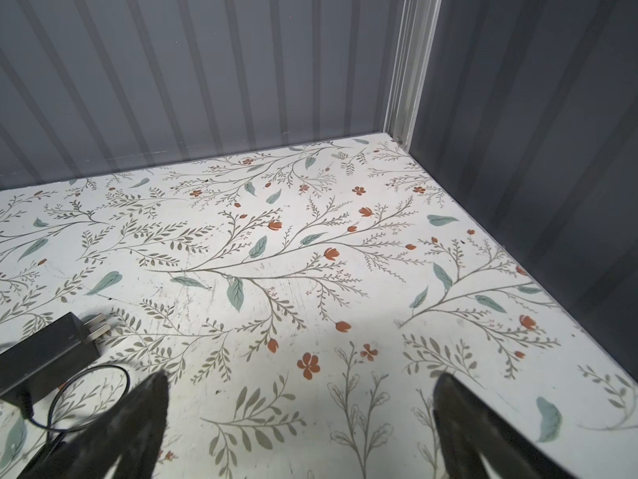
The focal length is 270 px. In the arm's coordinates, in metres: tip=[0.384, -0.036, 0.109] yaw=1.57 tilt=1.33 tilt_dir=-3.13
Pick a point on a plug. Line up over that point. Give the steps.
Plug: pixel (34, 366)
Where the gripper would land: (304, 459)
Gap right in the picture ≈ -0.182 m
Gap up in the picture ≈ 0.045 m
Picture right, in the arm's axes = (cos(yaw), sin(yaw)) = (cos(1.57), sin(1.57)) = (0.001, 1.000)
Picture up, in the arm's axes = (-sin(yaw), cos(yaw)) = (-1.000, 0.001)
Move = gap right · picture right + gap up · picture up = -0.182 · (0.001, 1.000) + 0.045 · (-1.000, 0.001) = (-0.045, -0.182) m
New position = tip + move = (0.384, -0.036) + (-0.045, -0.182) = (0.339, -0.218) m
Distance to move = √((-0.045)² + (-0.182)²) = 0.187 m
Already lined up (within 0.02 m)? 0.187 ≥ 0.02, so no
